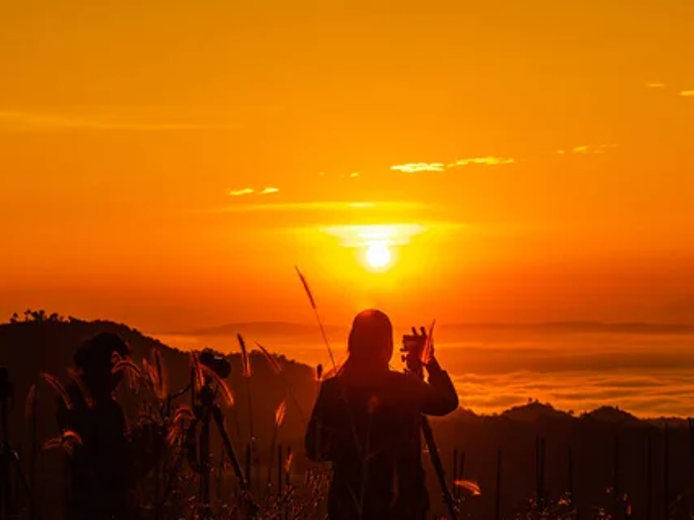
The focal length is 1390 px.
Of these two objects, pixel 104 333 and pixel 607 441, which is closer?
pixel 104 333

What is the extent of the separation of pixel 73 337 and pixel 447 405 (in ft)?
62.2

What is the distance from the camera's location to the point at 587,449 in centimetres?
2161

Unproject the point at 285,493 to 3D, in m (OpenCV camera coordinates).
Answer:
(-0.32, 1.23, 7.31)

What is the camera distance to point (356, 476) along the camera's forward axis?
26.1ft

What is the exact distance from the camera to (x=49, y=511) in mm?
17438

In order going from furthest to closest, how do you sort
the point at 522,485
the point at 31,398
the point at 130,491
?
1. the point at 522,485
2. the point at 130,491
3. the point at 31,398

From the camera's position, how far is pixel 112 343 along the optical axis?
8.36 m

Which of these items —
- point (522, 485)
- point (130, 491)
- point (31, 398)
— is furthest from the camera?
point (522, 485)

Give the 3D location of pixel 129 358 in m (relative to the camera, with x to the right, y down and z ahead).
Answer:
(-1.20, 0.54, 7.70)

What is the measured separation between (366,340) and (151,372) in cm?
142

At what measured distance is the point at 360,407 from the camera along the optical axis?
7.92m

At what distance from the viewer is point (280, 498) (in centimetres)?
721

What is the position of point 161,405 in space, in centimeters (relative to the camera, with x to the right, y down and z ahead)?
(-99, 78, 744)

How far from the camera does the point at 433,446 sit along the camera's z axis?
28.3ft

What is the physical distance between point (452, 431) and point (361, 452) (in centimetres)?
1656

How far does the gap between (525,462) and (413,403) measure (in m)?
13.9

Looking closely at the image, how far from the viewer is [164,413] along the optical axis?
7.59 m

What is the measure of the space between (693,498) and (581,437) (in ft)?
15.2

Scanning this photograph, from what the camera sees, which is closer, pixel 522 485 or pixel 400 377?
pixel 400 377

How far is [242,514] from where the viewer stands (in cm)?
739

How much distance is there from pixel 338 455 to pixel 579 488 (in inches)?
513
